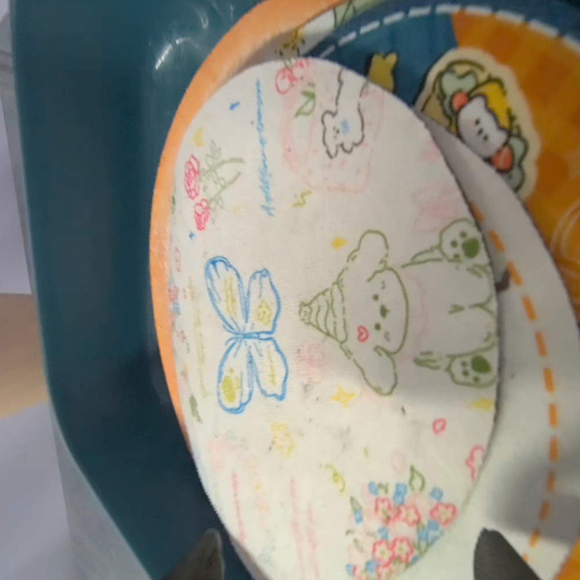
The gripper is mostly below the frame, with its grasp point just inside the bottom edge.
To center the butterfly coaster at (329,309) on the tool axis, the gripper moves 0.5 centimeters to the left and 4.2 centimeters up.
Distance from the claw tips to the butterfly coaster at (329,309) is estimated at 6.3 centimeters.
